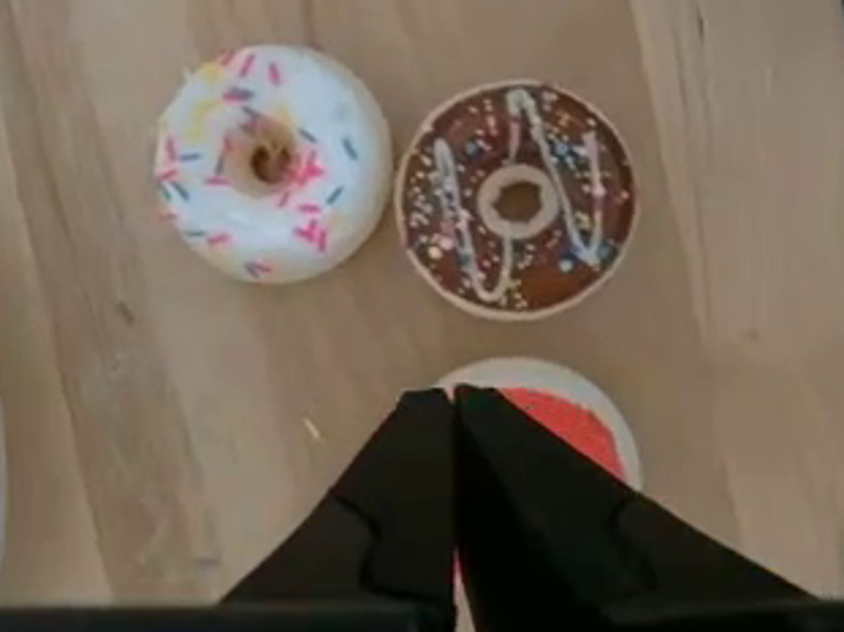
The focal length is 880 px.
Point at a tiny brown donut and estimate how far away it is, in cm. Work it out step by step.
Location: (519, 180)
Edges: (397, 200), (633, 200)
Size in pixels = 633 - 397 = 236 px
Physical size ≈ 4.7 cm
Distance = focal length · physical size / size in pixels = 880 · 4.7 / 236 = 17.5 cm
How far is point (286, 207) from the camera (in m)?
0.175
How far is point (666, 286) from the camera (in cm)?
19.2
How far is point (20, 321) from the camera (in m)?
0.197
